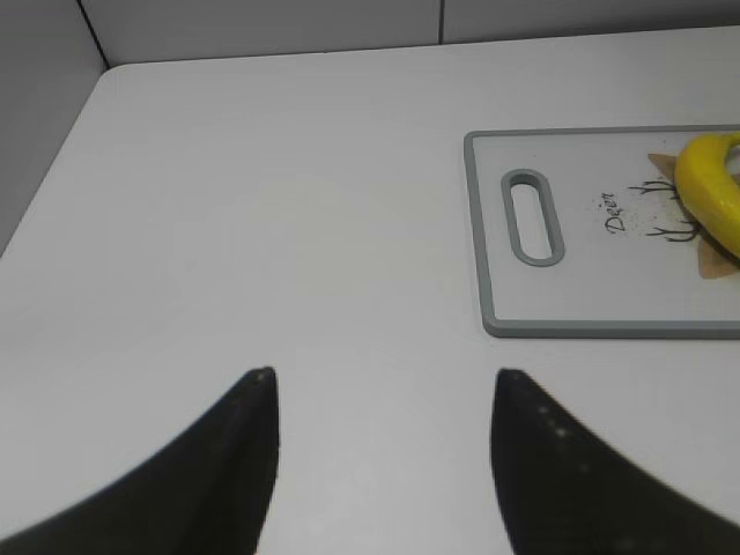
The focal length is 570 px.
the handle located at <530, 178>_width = 41 millimeters
